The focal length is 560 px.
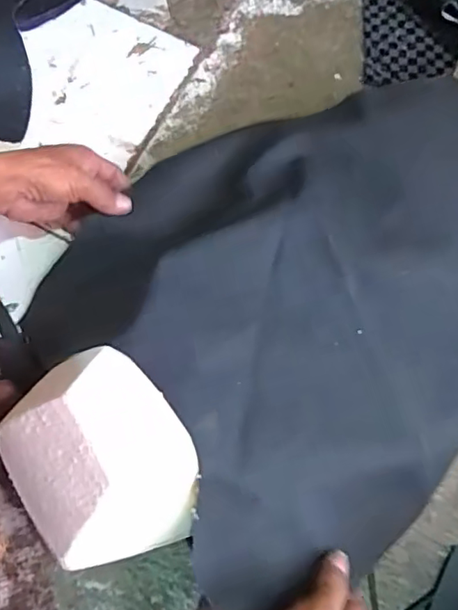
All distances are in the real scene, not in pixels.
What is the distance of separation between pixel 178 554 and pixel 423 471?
0.244 metres

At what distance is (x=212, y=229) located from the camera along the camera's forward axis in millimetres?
512

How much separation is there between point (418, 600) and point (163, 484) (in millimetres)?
294

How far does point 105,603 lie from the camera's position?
0.535 meters

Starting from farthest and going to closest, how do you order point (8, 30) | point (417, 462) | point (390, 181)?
point (8, 30), point (390, 181), point (417, 462)

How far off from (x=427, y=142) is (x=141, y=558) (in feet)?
1.623

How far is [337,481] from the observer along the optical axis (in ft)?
1.523

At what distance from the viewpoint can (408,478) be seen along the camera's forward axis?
0.478 m

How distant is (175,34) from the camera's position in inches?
26.92

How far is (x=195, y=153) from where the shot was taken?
1.929ft

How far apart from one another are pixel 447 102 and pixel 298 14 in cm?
26.0

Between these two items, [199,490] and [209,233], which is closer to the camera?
[199,490]

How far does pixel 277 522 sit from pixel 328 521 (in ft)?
0.147

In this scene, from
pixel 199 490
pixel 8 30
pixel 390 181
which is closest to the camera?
pixel 199 490

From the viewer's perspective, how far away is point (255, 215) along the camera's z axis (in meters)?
0.508

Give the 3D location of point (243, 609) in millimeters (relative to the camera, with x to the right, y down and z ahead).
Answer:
(10, 226, 427)

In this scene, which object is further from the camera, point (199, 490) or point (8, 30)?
point (8, 30)

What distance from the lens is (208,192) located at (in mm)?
547

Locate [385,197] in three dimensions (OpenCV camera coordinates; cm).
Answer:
(14.7, -10.3, 52.7)

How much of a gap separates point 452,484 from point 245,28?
1.931 ft

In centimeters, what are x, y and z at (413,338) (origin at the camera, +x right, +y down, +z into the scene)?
(16.2, 2.8, 49.9)

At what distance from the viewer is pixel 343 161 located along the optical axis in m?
0.539

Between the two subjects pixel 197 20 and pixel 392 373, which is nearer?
pixel 392 373
